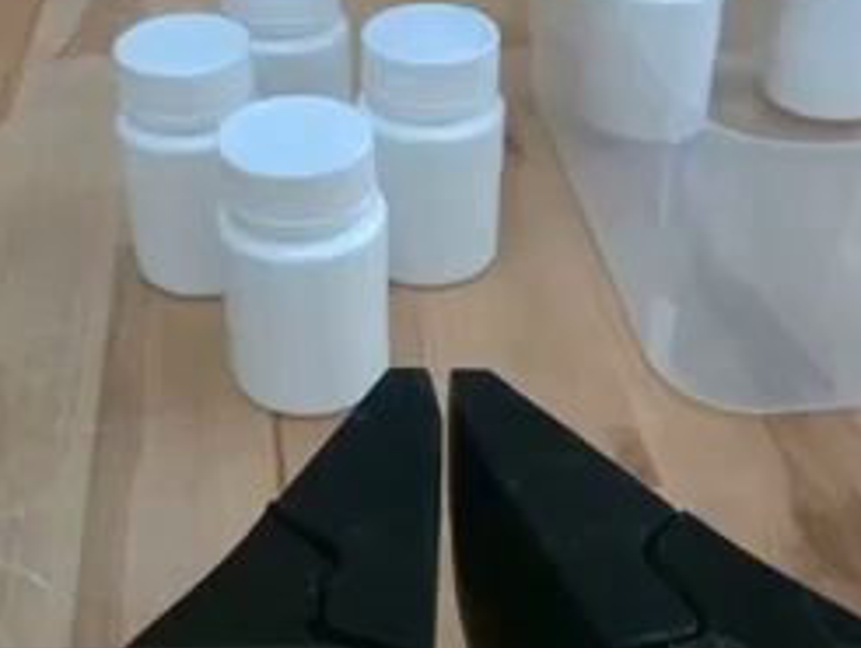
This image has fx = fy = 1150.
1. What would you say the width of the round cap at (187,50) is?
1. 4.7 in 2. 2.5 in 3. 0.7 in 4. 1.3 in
4. 1.3 in
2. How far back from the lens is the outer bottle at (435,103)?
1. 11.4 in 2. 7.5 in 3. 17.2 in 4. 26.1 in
1. 11.4 in
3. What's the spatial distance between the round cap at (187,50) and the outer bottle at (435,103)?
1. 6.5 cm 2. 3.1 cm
1. 6.5 cm
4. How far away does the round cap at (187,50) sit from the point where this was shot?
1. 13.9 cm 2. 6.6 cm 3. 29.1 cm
3. 29.1 cm
